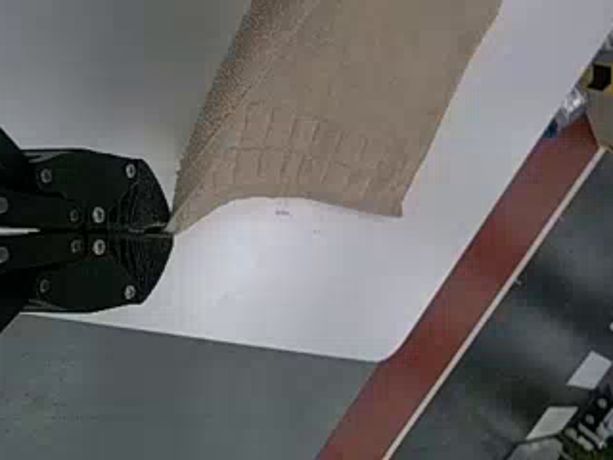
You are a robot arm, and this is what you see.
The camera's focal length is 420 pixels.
distant one of pixel (573, 357), pixel (412, 317) = pixel (573, 357)
distance from pixel (328, 407) to pixel (317, 71) (feet) = 7.1
pixel (317, 71) distance to camera (feet) = 1.1
nearer to lens (pixel (45, 359) / pixel (431, 181)) = pixel (431, 181)
pixel (456, 420) distance from lens (feet) = 12.0
pixel (328, 407) depth (feet) = 7.3
line length pixel (45, 359) to pixel (431, 181) (feet) = 4.1
